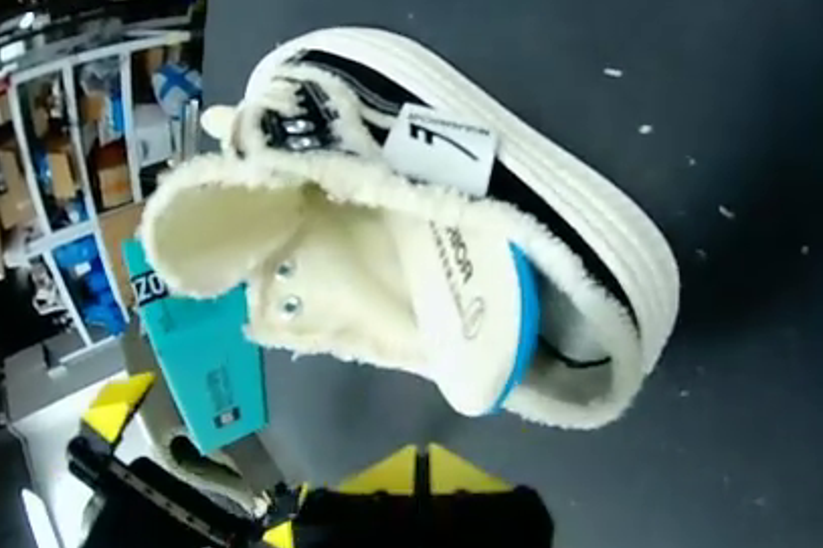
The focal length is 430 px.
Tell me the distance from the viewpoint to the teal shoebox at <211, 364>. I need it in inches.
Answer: roughly 20.7 in
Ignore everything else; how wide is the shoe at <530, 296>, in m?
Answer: roughly 0.118 m
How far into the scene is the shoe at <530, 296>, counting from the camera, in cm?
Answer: roughly 11.2 cm
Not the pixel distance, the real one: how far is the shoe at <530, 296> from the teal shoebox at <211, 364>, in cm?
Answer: roughly 52.8 cm
